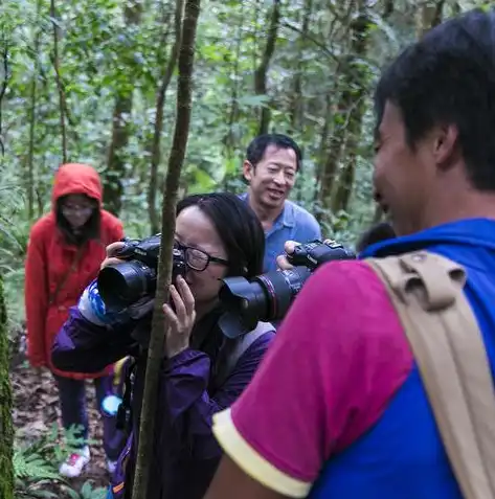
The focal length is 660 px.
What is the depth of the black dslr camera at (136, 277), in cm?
174.9
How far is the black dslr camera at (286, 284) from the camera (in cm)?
165.8
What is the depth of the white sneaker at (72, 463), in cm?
380.9
